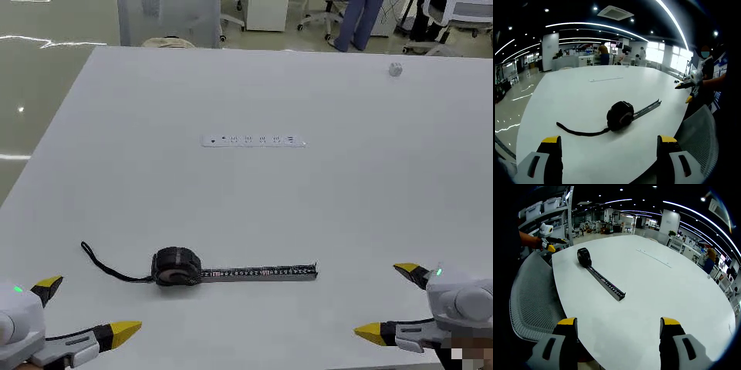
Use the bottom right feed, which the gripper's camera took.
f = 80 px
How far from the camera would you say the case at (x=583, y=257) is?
13.1 in

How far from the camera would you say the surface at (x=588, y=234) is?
161.5 in

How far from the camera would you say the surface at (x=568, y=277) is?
12.0 in

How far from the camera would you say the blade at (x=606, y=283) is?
11.2 in

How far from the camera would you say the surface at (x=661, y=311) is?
9.1 in

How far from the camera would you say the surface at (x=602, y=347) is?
5.6 in

